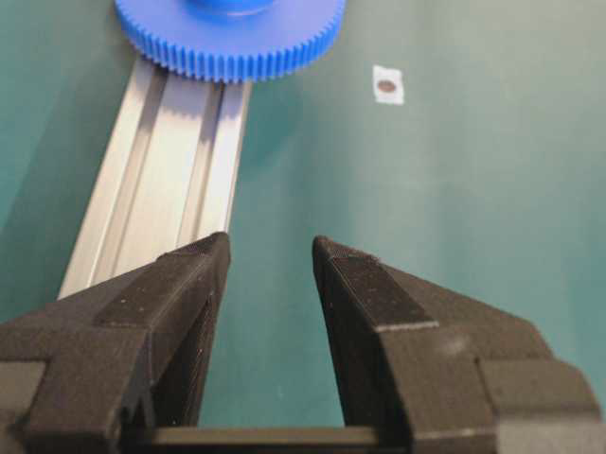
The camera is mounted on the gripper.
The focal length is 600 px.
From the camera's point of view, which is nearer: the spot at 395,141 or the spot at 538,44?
spot at 395,141
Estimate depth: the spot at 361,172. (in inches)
12.6
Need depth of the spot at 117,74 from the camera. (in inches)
13.6
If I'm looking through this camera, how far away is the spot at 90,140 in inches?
12.4
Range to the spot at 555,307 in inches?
11.2
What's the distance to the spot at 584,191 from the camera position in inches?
13.0
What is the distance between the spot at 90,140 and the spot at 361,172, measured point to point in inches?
5.6
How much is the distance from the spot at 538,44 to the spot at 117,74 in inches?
10.8
